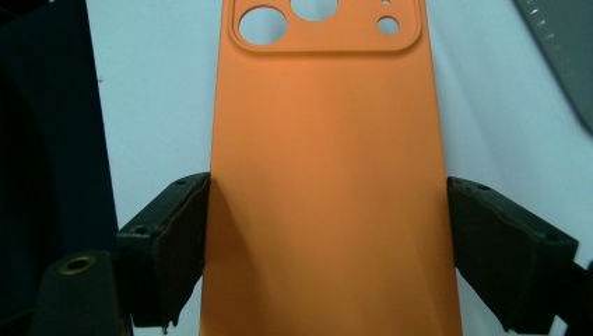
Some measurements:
distance the surface at [445, 294] and the case located at [329, 182]
A: 63 millimetres
B: 151 millimetres
C: 98 millimetres
D: 41 millimetres
D
The surface at [154, 52] or the case located at [329, 182]: which one is nearer the camera?
A: the case located at [329, 182]
B: the surface at [154, 52]
A
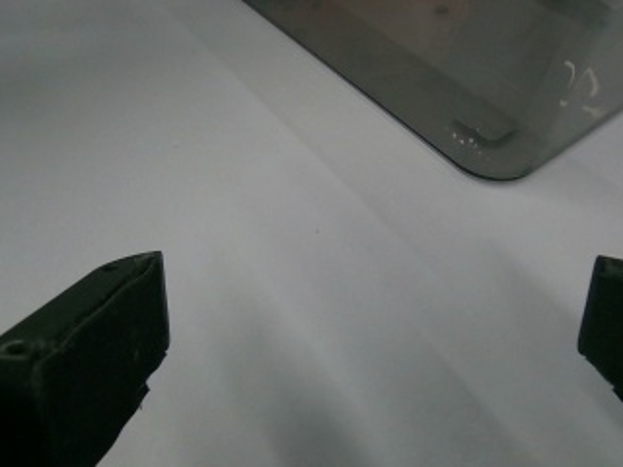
distance the surface at [365, 119] and the bin located at [503, 107]
A: 139 millimetres
B: 63 millimetres
C: 305 millimetres
B
The bin located at [503, 107] or the surface at [513, 34]: which one is nearer the camera?
A: the surface at [513, 34]
B: the bin located at [503, 107]
B
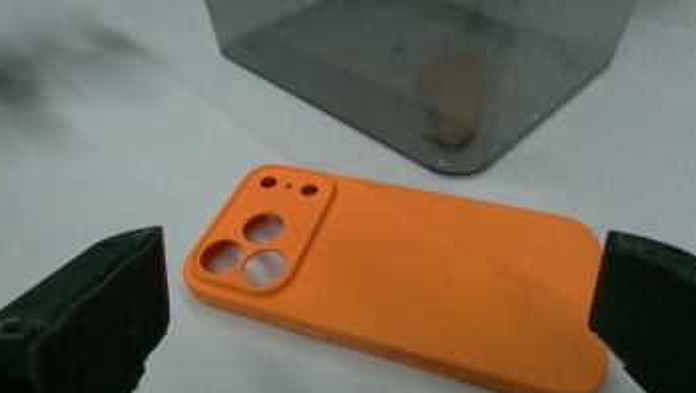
distance the orange phone case located at [401, 272] and the surface at [340, 382]
A: 14 millimetres
B: 44 millimetres
C: 20 millimetres
D: 30 millimetres
B
The surface at [312, 144] or the orange phone case located at [401, 272]: which one is nearer the camera?
A: the surface at [312, 144]
B: the orange phone case located at [401, 272]
B
